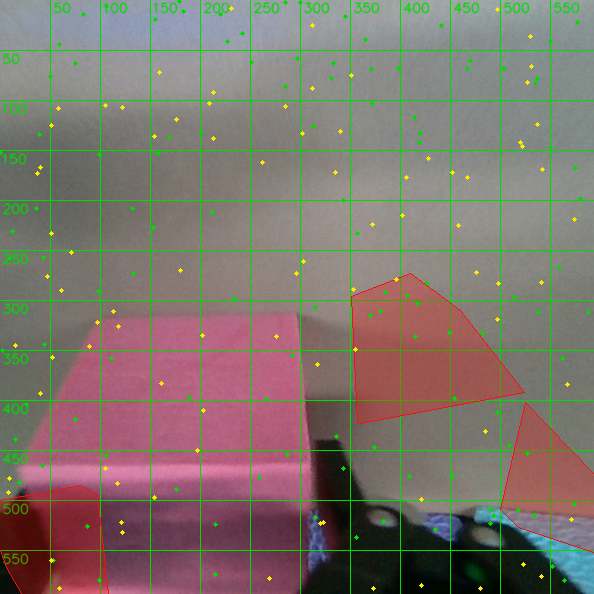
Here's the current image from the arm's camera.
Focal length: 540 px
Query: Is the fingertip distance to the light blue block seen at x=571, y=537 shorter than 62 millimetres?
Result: no
